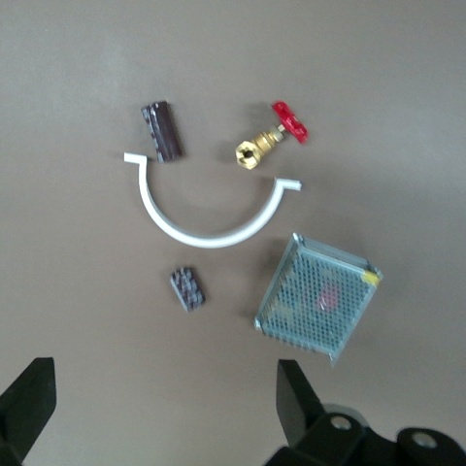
Question: If every pixel's y were replaced by height minus y, which side would the dark brown electrolytic capacitor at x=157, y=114 land on, right or left?
a) right
b) left
Answer: b)

Question: With sorted(objs, key=lambda o: -o.x), would the dark brown electrolytic capacitor appear after or before a detection at the image's centre column?
a) before
b) after
Answer: b)

